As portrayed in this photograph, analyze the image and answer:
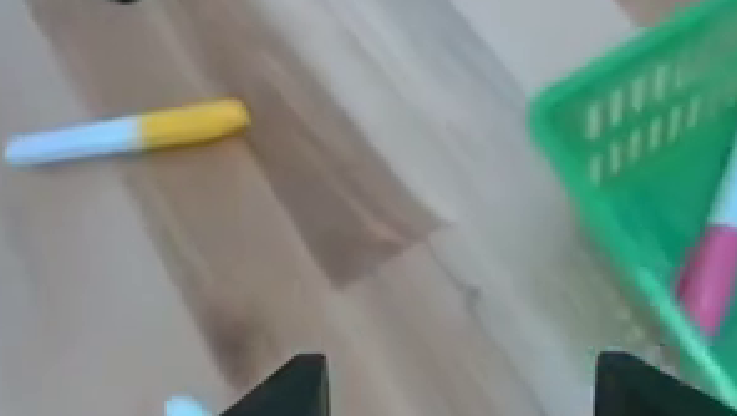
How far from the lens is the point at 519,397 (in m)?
0.233

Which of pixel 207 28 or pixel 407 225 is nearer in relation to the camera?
pixel 407 225

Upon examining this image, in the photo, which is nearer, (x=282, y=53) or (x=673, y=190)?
(x=673, y=190)

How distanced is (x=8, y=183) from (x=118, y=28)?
70mm

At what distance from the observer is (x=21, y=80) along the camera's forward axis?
1.005ft

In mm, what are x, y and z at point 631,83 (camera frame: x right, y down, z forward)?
(69, -33, 213)

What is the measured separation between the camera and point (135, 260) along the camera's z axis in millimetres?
271

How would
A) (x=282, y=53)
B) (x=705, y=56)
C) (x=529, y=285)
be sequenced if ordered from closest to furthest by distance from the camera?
(x=705, y=56)
(x=529, y=285)
(x=282, y=53)

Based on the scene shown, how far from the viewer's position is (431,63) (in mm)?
280

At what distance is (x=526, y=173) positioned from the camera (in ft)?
0.850

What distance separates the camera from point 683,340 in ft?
0.579

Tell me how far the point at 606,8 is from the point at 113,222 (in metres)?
0.183

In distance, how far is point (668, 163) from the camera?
249mm

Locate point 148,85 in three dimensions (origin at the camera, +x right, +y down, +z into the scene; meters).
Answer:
(-0.079, -0.044, 0.296)

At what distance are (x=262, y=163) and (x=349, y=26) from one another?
5.9 centimetres

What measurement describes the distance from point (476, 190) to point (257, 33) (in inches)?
3.97

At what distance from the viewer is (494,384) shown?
0.775ft

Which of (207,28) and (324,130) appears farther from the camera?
(207,28)

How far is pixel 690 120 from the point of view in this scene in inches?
9.55

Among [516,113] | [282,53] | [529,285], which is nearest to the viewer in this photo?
[529,285]

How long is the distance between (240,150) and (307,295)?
0.190 ft

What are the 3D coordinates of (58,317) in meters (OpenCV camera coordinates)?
(-0.102, 0.036, 0.268)

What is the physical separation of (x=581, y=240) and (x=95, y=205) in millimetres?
163
